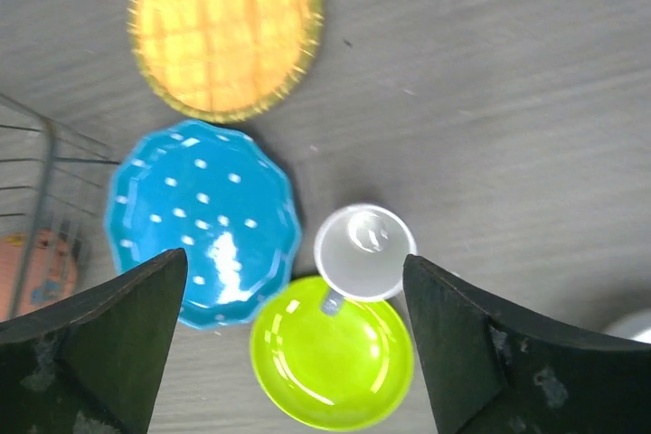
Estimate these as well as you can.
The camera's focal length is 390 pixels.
Q: Which of the image's two halves, right or left, should you print if you want the part of the dish rack at pixel (x=11, y=172) in the print? Return JSON.
A: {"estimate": "left"}
Q: Is the dish rack at pixel (x=11, y=172) neither right of the centre nor in the exact middle of the photo? Return JSON.
A: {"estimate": "yes"}
